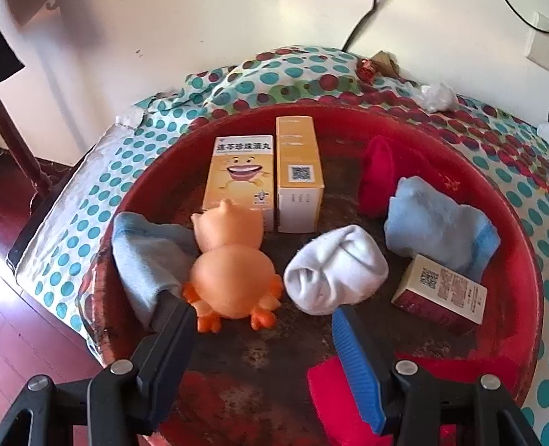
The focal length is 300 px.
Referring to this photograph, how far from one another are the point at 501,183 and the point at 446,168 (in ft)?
0.337

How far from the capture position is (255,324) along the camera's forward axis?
0.163 metres

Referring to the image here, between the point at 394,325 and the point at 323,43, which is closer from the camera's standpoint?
the point at 394,325

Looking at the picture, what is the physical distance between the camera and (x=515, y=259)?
0.614ft

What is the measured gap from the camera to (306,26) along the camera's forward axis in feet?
1.363

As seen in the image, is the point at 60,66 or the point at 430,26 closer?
the point at 430,26

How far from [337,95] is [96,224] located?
0.416 metres

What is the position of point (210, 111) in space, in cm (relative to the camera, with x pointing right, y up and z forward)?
(-7.6, 13.5, 34.0)

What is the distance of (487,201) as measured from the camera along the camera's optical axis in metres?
0.221

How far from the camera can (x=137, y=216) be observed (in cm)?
18.6

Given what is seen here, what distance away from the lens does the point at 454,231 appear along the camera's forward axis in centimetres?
18.2

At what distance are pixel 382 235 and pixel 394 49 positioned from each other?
13.63 inches

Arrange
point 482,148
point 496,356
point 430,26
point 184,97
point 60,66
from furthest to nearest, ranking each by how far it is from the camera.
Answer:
1. point 60,66
2. point 184,97
3. point 430,26
4. point 482,148
5. point 496,356

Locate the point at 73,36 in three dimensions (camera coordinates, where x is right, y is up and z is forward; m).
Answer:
(-0.521, 0.497, 0.541)

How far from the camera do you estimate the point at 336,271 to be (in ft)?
0.536

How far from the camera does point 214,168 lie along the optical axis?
0.770 feet

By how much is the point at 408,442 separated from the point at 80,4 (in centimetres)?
86.3
